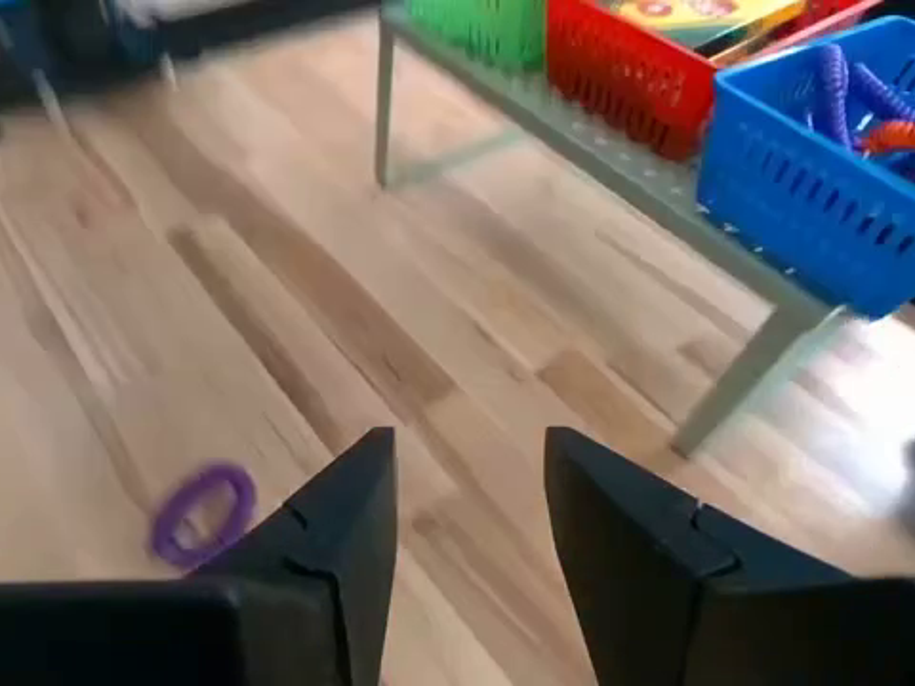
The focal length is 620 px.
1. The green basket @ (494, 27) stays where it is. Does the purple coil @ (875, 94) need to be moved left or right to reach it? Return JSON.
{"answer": "left"}
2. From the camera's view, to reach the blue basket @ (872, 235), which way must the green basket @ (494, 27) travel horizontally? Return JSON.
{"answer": "right"}
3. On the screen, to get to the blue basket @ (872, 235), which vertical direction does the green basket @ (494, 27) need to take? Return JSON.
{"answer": "down"}
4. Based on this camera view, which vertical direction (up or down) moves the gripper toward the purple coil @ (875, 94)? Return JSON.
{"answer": "up"}
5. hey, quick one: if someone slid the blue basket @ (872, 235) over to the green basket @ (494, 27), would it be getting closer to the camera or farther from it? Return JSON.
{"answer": "farther"}
